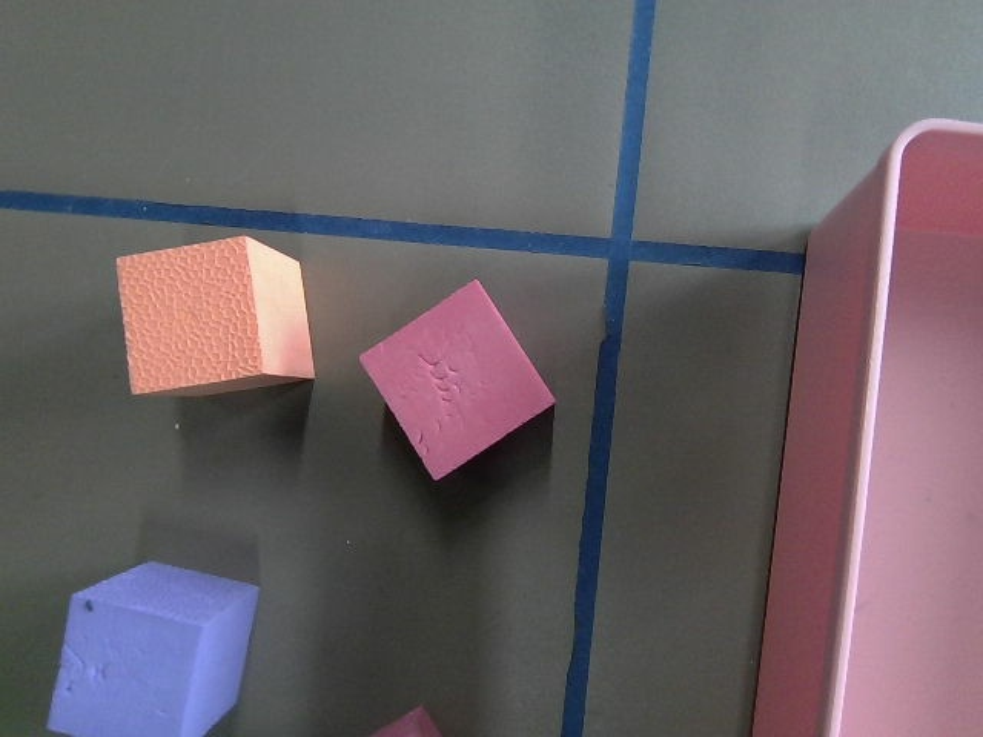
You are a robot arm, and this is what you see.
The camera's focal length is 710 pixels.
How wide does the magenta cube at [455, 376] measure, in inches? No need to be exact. 2 in.
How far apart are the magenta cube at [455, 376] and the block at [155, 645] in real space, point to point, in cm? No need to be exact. 17 cm.
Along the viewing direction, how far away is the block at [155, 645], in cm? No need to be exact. 30 cm.
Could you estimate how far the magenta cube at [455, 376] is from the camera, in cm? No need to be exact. 29 cm.
